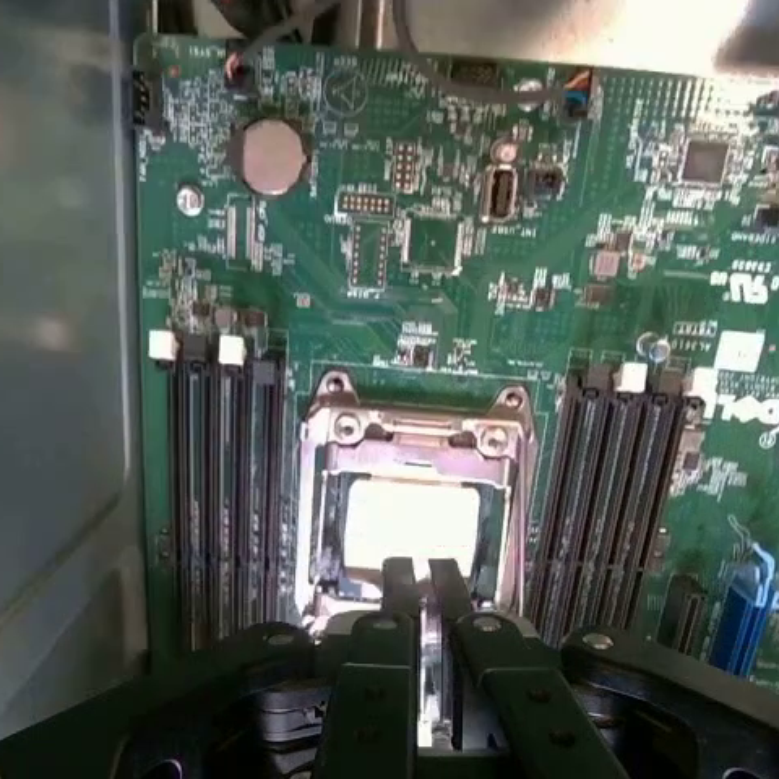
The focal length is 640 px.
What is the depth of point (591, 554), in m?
0.21
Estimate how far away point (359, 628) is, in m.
0.11
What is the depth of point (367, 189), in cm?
18.4
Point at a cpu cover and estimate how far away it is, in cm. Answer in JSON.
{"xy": [416, 435], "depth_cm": 20.0}
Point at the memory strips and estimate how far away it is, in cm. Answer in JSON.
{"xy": [635, 471], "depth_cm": 20.1}
